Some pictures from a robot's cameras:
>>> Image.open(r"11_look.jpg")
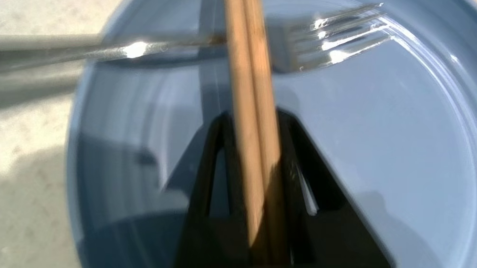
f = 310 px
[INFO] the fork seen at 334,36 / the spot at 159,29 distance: 0.09 m.
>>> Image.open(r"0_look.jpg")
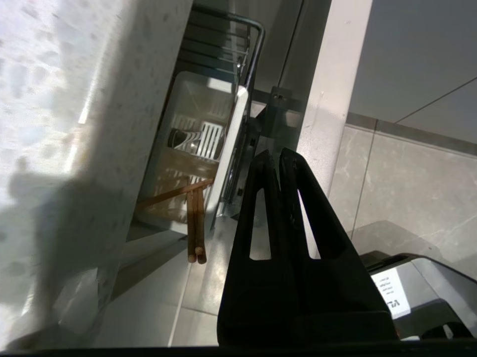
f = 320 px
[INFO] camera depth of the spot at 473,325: 0.63 m.
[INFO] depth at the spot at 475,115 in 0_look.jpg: 0.68 m.
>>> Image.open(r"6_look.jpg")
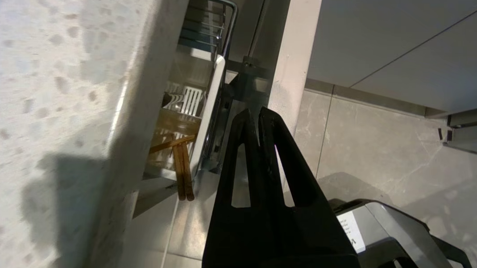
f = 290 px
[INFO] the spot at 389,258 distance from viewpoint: 0.69 m.
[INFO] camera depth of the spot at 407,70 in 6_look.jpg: 0.71 m.
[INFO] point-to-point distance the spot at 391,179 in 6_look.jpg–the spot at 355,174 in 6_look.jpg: 0.12 m.
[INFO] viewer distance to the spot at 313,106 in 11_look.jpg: 0.15 m.
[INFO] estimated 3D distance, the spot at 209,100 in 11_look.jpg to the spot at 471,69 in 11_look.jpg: 0.13 m.
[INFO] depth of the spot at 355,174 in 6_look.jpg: 0.96 m.
